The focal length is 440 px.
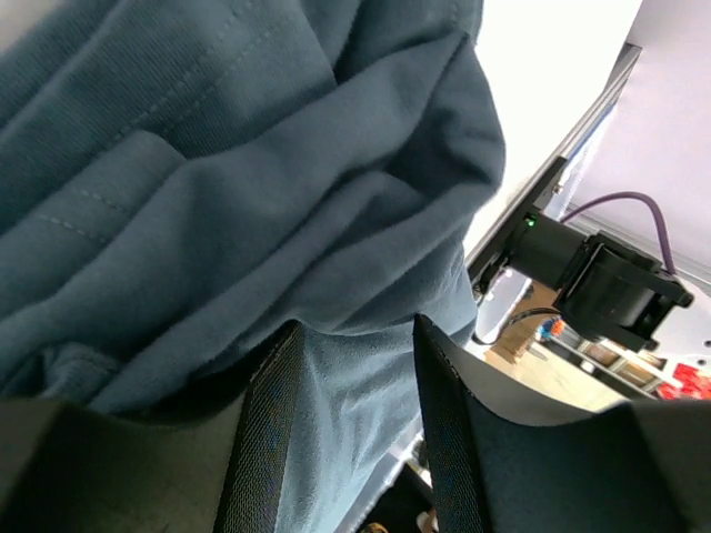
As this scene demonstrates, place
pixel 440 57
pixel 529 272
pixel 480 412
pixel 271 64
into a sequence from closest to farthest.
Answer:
pixel 480 412 → pixel 271 64 → pixel 440 57 → pixel 529 272

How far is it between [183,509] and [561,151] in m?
0.502

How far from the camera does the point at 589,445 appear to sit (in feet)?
0.140

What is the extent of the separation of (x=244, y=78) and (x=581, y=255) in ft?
1.268

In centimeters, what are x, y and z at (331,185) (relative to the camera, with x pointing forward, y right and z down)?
(11.0, -0.6, -2.1)

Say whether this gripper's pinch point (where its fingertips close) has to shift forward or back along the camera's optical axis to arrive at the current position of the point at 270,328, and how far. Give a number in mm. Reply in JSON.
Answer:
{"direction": "back", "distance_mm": 41}

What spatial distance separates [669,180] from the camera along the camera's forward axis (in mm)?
627

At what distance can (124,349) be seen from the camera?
0.282ft

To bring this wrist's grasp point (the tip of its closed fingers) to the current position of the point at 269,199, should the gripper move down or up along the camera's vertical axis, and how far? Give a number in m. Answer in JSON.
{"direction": "up", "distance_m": 0.033}

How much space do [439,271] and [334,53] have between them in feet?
0.231

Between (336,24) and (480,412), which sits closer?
(480,412)

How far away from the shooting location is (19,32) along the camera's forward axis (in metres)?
0.062

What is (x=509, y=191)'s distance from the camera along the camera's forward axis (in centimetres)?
37.0

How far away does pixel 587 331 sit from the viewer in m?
0.393

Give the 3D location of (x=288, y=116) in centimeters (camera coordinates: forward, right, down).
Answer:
(9.9, -1.5, -3.5)

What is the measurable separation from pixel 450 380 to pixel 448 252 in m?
0.055

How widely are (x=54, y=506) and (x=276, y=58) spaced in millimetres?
85

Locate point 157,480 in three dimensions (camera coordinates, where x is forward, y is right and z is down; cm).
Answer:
(5.4, -2.5, 2.6)

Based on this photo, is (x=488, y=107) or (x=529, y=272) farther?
(x=529, y=272)

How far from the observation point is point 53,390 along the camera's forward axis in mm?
76

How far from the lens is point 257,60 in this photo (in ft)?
0.289

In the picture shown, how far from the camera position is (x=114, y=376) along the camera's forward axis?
8.3cm

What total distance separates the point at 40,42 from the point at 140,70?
0.014 m

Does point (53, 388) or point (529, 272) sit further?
point (529, 272)

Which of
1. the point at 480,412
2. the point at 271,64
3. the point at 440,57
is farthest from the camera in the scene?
the point at 440,57

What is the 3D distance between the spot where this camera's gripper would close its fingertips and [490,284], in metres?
0.307

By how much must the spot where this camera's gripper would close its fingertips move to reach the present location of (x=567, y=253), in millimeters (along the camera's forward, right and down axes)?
(251, 199, -32)
